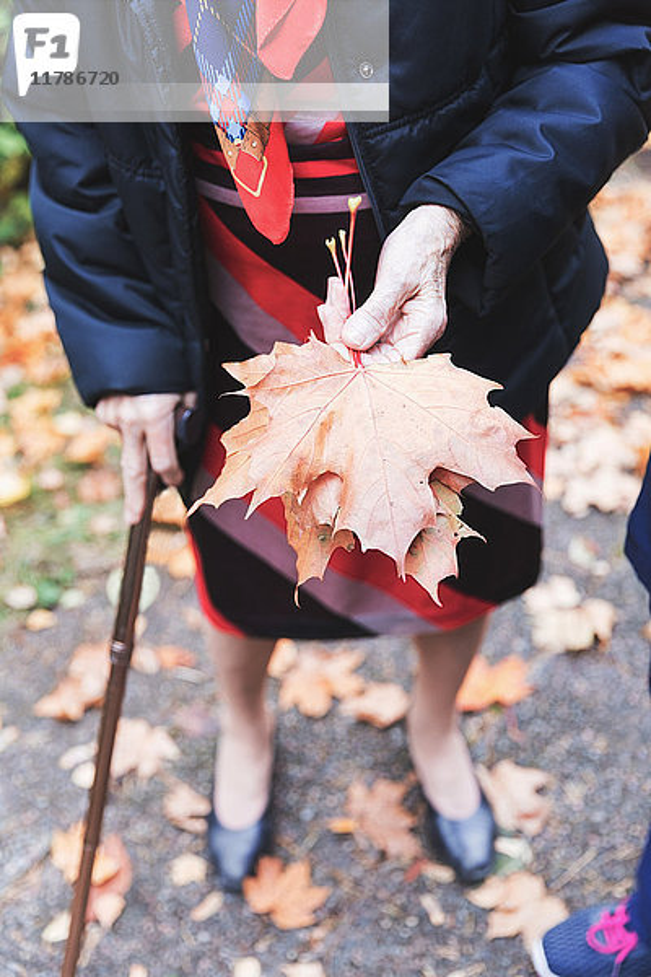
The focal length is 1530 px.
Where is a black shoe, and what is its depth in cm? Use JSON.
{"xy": [464, 841], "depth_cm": 191.1}
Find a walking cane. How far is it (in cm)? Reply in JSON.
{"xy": [121, 681], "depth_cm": 165.2}
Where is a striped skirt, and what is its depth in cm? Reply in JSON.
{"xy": [288, 311], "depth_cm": 151.4}
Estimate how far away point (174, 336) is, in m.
1.560
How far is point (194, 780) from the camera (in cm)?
204.3
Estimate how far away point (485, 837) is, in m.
1.917
